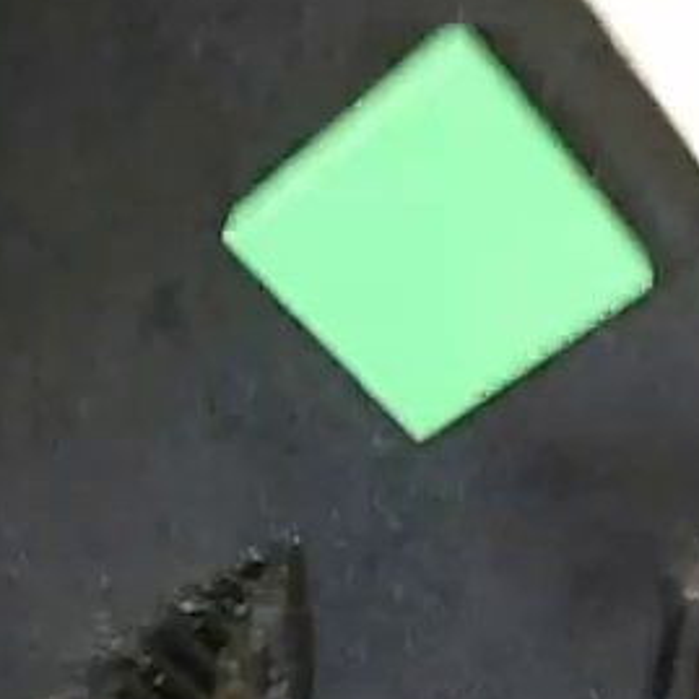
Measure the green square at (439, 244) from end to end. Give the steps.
True size: about 3.8 cm
Edges: (335, 120), (540, 365)
Apparent size = sqrt((540 - 335)^2 + (365 - 120)^2) = 319 px
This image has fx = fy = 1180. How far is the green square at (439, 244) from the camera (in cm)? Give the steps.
Depth = focal length * true size / apparent size = 1180 * 3.8 / 319 = 14.1 cm
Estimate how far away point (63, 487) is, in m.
0.166
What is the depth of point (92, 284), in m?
0.149
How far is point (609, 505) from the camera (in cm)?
16.4
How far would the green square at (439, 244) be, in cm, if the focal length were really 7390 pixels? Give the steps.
Depth = focal length * true size / apparent size = 7390 * 3.8 / 319 = 88.0 cm
